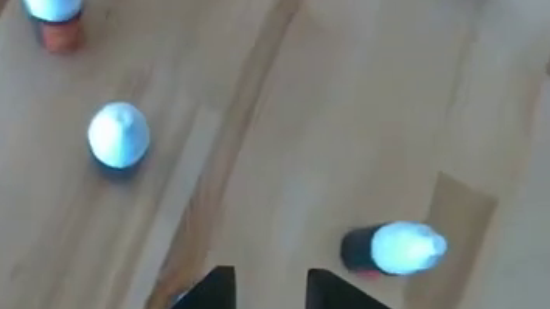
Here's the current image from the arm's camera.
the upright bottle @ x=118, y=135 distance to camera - 14 cm.
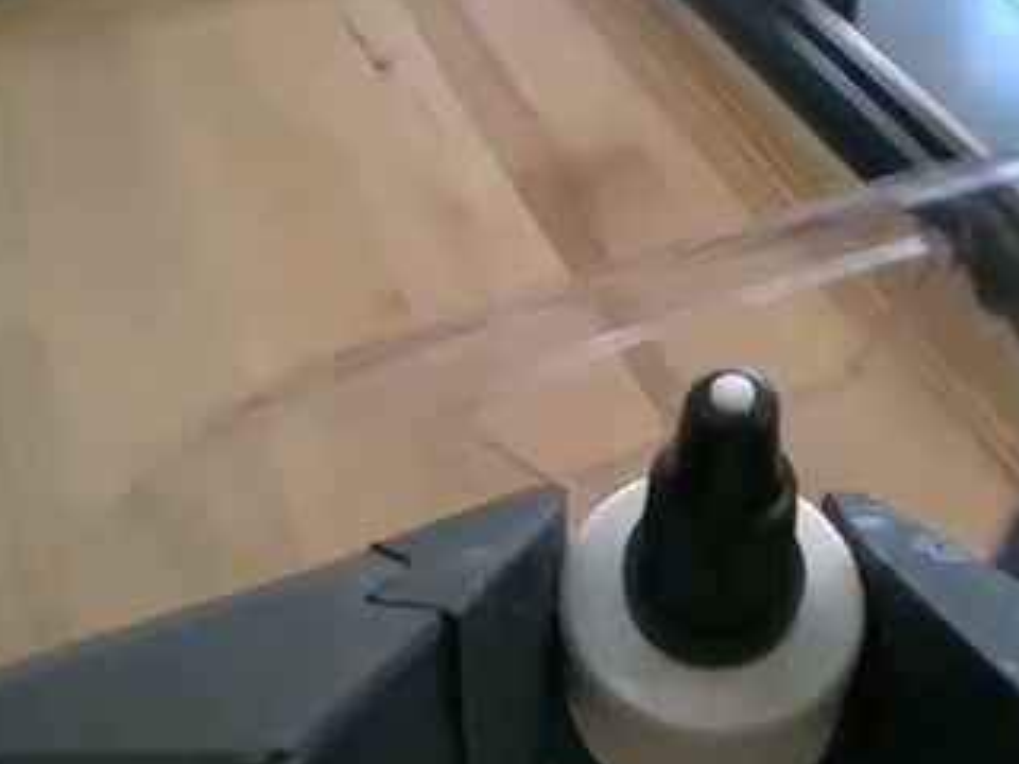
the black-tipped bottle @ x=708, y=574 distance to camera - 8 cm.
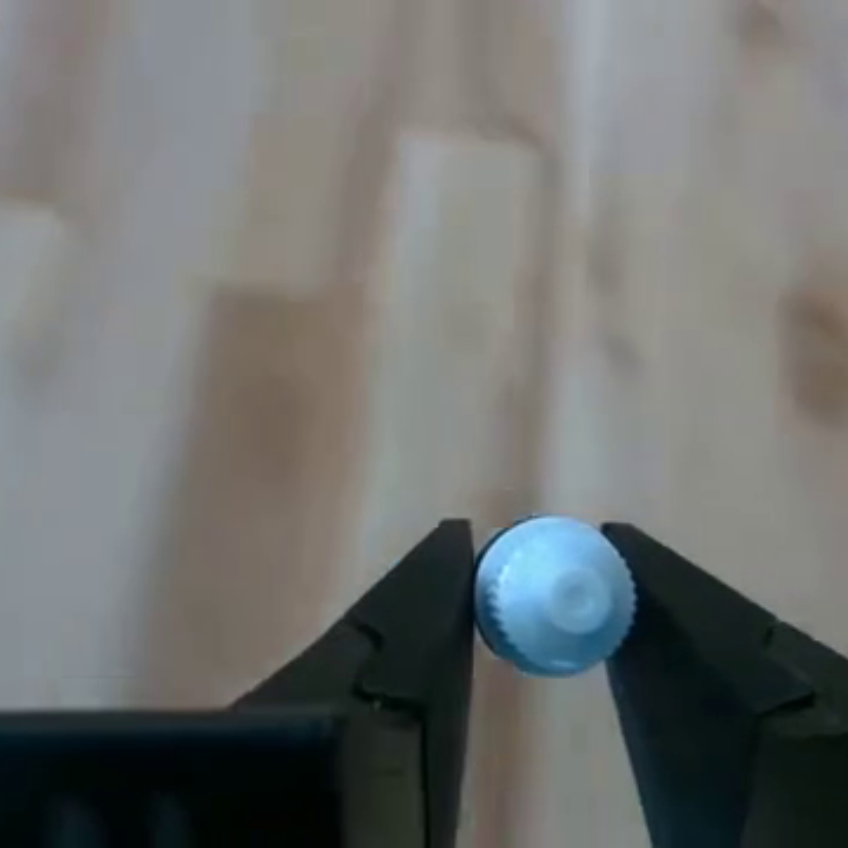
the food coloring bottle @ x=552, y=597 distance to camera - 8 cm.
